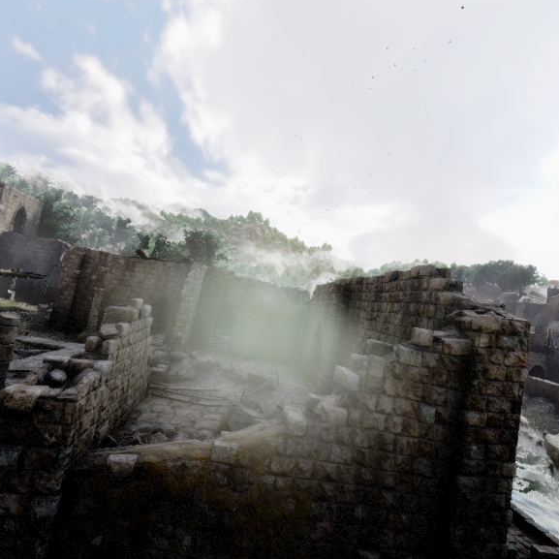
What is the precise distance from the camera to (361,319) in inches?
581

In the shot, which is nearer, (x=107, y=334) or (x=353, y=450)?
(x=353, y=450)

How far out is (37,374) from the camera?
6.61 metres

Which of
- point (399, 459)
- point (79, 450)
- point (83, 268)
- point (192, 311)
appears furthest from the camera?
point (83, 268)

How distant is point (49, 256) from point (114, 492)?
3210 centimetres

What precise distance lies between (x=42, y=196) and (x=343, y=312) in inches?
1580

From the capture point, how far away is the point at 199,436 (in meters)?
10.2

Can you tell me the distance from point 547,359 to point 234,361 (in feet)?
141

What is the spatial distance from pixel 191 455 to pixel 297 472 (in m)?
2.38

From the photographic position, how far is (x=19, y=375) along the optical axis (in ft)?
40.0

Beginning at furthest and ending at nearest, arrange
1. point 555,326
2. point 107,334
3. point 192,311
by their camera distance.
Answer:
point 555,326 → point 192,311 → point 107,334

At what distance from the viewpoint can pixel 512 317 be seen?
307 inches

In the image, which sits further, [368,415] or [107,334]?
[107,334]

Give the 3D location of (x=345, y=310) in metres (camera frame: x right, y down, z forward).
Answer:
(3.57, 1.68, 16.83)

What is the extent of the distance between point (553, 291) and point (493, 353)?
90.9 metres

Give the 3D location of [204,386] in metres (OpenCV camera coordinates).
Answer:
(-3.94, 5.63, 16.47)

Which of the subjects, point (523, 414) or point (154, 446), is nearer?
point (154, 446)

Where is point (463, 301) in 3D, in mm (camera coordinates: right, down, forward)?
(5114, 620, 8628)

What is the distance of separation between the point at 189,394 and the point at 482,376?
1169cm

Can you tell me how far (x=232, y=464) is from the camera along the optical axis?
6.82 metres

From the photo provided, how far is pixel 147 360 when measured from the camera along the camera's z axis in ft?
41.7

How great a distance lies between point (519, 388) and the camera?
24.0ft

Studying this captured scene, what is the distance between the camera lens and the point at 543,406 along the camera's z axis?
3352 cm
